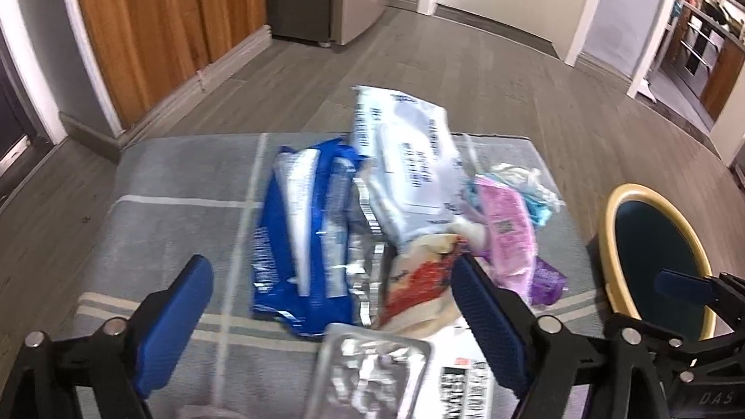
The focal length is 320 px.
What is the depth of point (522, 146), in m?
0.373
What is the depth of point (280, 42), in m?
1.052
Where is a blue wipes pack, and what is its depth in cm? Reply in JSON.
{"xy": [299, 243], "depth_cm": 23.6}
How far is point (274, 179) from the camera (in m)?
0.266
